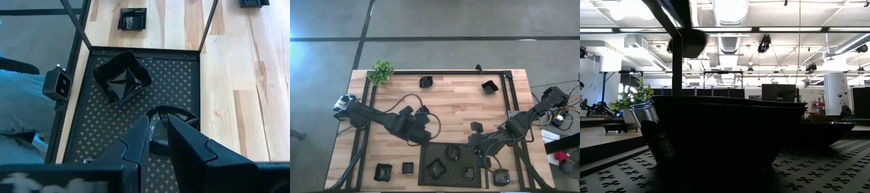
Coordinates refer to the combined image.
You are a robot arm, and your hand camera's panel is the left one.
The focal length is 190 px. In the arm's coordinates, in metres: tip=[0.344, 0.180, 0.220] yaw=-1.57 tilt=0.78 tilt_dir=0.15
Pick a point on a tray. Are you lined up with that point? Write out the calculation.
Tray: pixel (122, 77)
Going straight down, the gripper lands at: (170, 157)
Offset right in the picture ~ -0.086 m
Offset up in the picture ~ 0.152 m
Picture right, in the arm's axes = (cos(yaw), sin(yaw)) = (cos(-1.57), sin(-1.57)) = (0.001, -1.000)
Picture up, in the arm's axes = (-sin(yaw), cos(yaw)) = (1.000, 0.001)
Move = offset right * picture right + offset up * picture up = -0.086 * (0.001, -1.000) + 0.152 * (1.000, 0.001) = (0.152, 0.086) m
New position = tip + move = (0.344, 0.180) + (0.152, 0.086) = (0.496, 0.266) m
Distance to move = sqrt(0.152**2 + 0.086**2) = 0.175 m
Lined up (within 0.02 m)? 0.175 >= 0.02, so no
